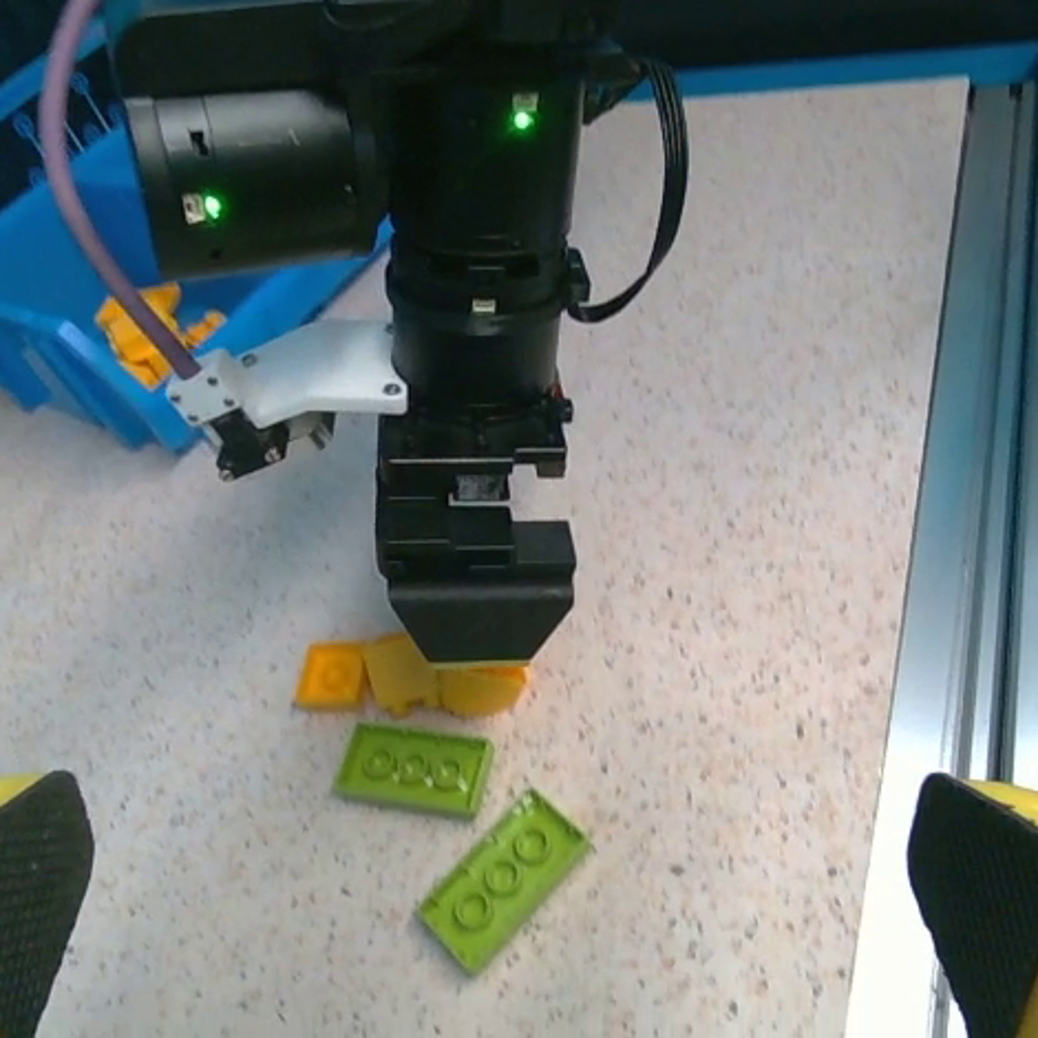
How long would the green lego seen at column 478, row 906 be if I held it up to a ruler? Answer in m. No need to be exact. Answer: 0.06 m.
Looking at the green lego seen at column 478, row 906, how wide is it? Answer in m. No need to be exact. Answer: 0.03 m.
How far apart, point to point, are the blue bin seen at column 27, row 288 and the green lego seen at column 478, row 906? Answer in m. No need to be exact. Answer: 0.57 m.
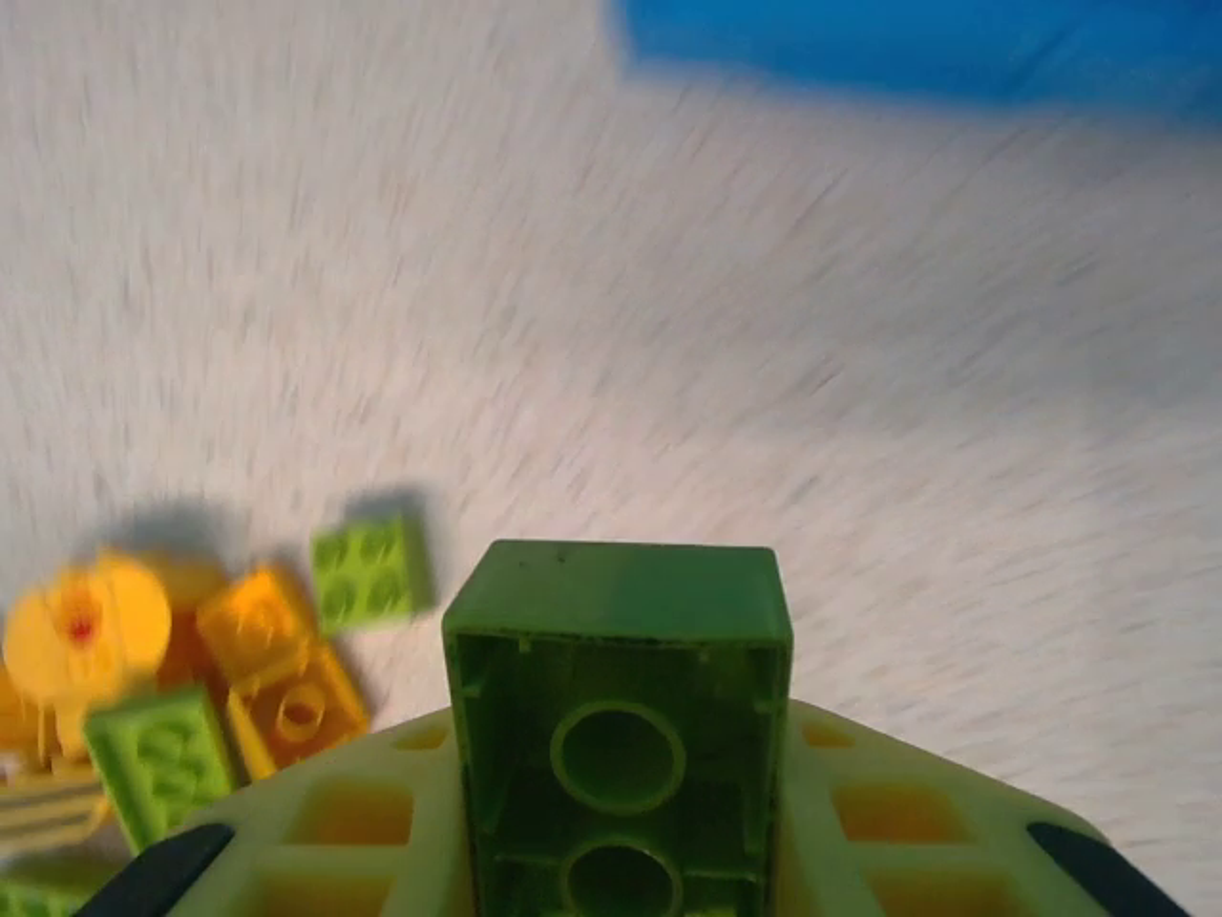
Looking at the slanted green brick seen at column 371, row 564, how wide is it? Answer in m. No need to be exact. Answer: 0.03 m.
